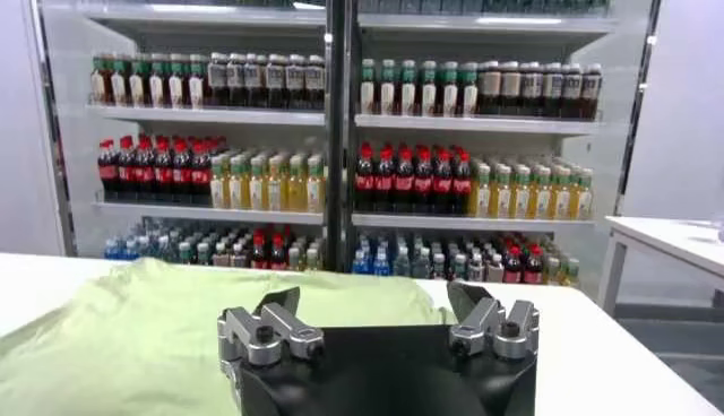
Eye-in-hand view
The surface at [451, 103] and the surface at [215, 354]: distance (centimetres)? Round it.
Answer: roughly 116 centimetres
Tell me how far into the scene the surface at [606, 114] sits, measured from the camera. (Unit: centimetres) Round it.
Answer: roughly 131 centimetres
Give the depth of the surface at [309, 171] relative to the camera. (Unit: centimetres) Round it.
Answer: roughly 139 centimetres
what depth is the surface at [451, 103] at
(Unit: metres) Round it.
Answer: roughly 1.34 metres
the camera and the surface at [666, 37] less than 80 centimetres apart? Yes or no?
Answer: no
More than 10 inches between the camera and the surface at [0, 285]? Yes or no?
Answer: yes
